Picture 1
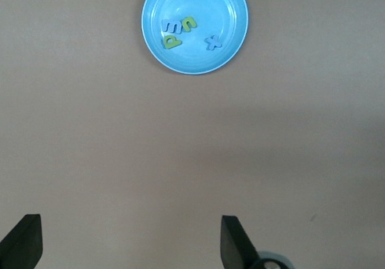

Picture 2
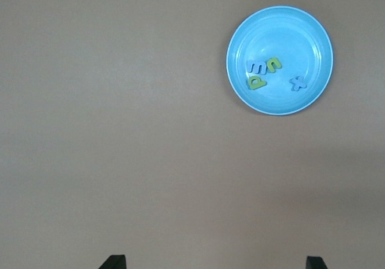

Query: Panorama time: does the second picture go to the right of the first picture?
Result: no
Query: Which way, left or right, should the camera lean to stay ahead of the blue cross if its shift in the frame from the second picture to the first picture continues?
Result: left
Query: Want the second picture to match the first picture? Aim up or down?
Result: down
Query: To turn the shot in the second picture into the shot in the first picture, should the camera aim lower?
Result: yes
